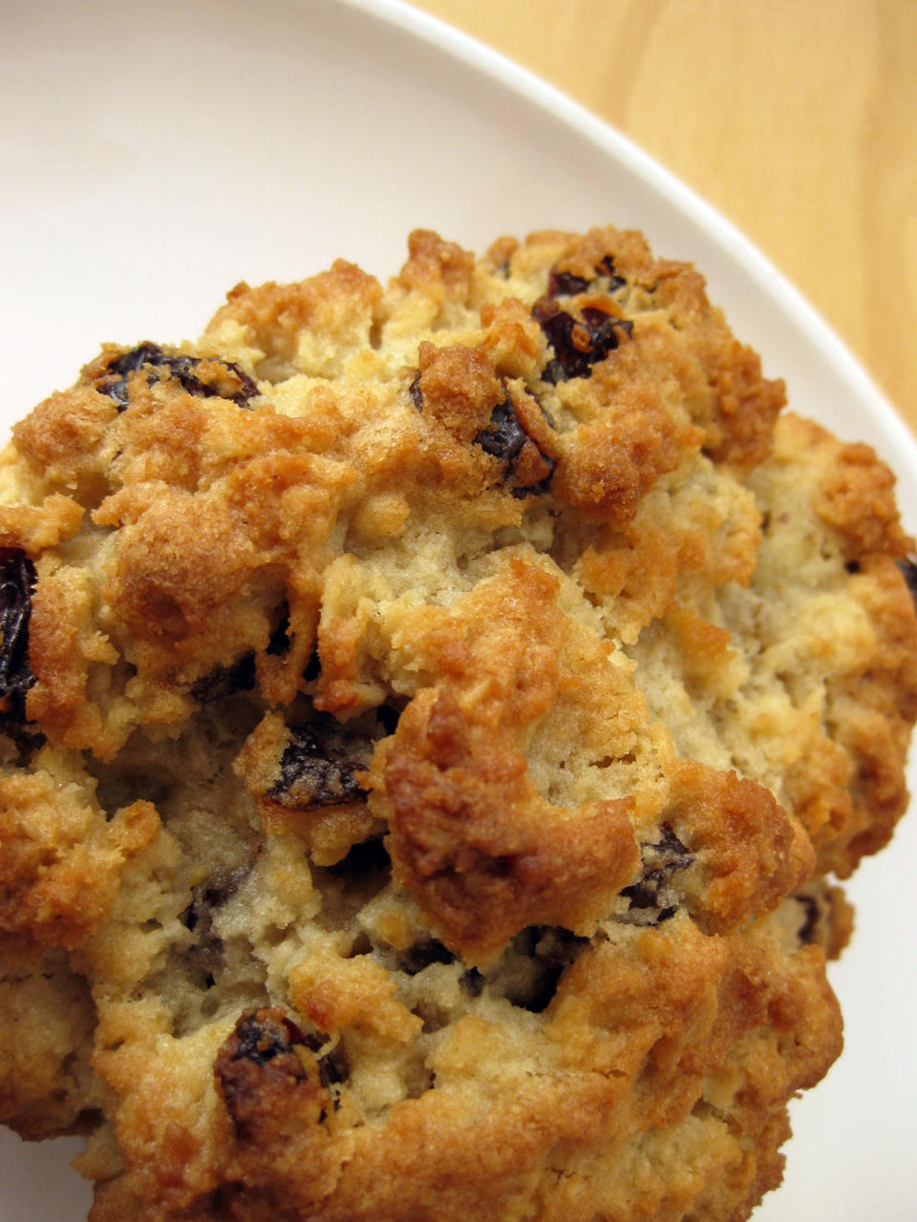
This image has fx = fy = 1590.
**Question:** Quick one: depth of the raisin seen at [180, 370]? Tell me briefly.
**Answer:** Roughly 0.137 metres.

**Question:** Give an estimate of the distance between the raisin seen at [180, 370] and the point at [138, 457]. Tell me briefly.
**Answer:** Around 0.011 metres, point to point.

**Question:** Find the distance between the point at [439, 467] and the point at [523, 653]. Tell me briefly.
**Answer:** Close to 0.019 metres.

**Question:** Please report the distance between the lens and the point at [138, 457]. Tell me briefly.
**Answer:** Its depth is about 0.130 metres.

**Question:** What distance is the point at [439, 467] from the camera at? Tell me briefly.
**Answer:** Its depth is about 0.134 metres.

